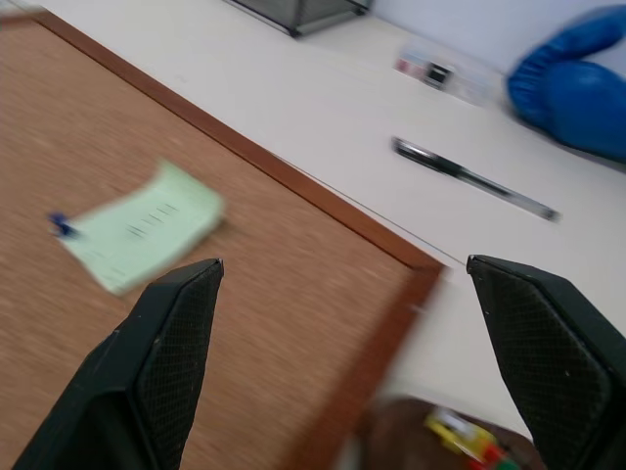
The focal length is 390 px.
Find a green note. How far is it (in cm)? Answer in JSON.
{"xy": [142, 238], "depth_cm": 19.8}
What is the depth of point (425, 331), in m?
0.216
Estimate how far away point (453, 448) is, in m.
0.161
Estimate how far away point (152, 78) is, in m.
0.297
